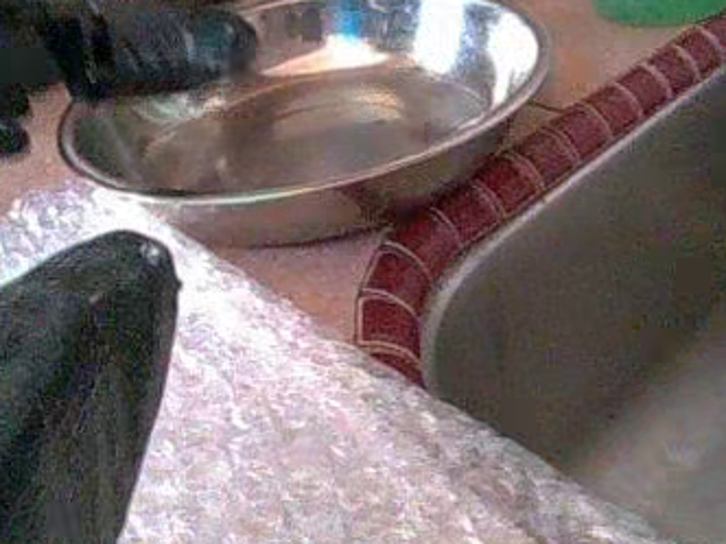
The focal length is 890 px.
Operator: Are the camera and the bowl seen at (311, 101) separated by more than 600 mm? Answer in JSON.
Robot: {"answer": false}
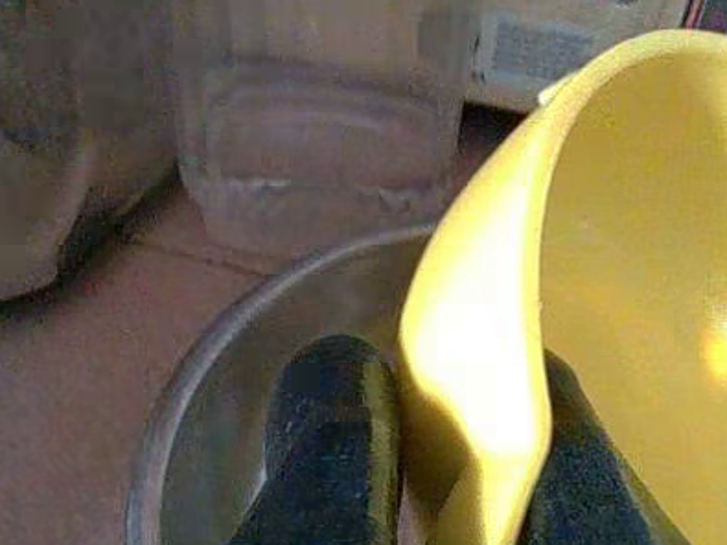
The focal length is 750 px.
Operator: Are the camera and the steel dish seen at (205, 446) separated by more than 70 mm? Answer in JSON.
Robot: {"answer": true}
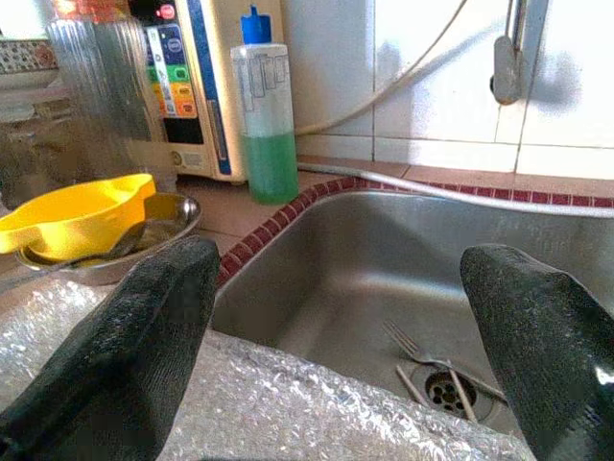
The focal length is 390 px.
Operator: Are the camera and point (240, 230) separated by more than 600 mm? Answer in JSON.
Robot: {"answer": false}
